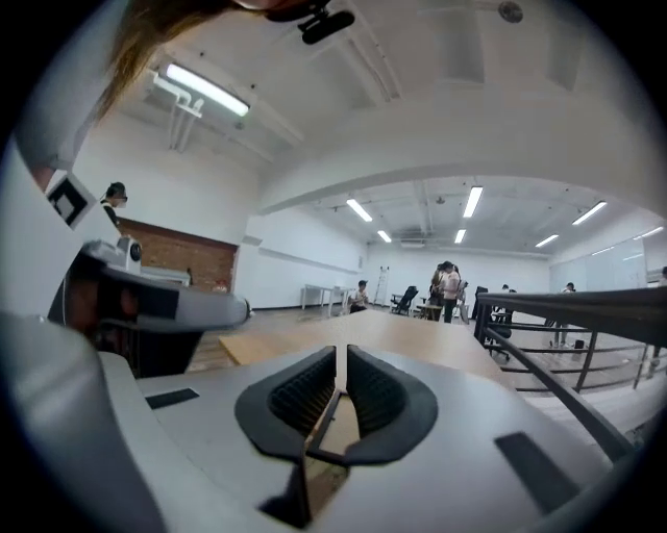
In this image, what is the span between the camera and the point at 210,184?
223.7cm

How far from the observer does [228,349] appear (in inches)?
14.76

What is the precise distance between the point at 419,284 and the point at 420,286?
86 millimetres

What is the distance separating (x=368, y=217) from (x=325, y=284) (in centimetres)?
254.2

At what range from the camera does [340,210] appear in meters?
4.75

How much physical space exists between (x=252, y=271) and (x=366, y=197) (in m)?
3.36

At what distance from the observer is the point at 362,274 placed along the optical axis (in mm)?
6657

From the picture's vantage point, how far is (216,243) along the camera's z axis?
259.7 centimetres

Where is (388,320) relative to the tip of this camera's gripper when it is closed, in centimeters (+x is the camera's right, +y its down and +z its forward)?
(38.9, 34.8, 100.3)

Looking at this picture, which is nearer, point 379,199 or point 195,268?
point 195,268

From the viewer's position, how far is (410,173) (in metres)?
1.40

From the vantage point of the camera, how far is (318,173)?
6.599ft

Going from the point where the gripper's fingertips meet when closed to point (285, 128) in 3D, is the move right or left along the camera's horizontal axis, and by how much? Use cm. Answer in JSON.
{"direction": "left", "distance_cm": 83.7}

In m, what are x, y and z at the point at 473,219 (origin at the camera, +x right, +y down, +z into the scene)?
(4.181, -1.451, 3.820)

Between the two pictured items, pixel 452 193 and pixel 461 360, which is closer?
pixel 461 360

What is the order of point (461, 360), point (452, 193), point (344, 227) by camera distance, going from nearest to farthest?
point (461, 360), point (452, 193), point (344, 227)

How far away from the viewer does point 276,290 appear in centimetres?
375.4

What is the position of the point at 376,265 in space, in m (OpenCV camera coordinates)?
(1.638, -0.018, 6.360)

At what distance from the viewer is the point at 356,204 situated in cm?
348.7

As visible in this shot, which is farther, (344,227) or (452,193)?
(344,227)

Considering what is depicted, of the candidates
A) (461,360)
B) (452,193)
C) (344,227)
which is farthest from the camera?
(344,227)

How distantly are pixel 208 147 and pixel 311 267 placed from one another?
3806 mm

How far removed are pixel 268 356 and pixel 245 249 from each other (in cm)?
310.0

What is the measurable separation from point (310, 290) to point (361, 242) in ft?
10.37

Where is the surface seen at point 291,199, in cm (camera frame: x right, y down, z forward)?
(-71.6, -105.5, 231.1)

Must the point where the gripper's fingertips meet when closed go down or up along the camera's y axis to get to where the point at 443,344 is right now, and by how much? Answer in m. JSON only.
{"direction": "down", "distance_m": 0.322}

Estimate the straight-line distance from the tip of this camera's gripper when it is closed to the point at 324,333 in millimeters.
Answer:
607
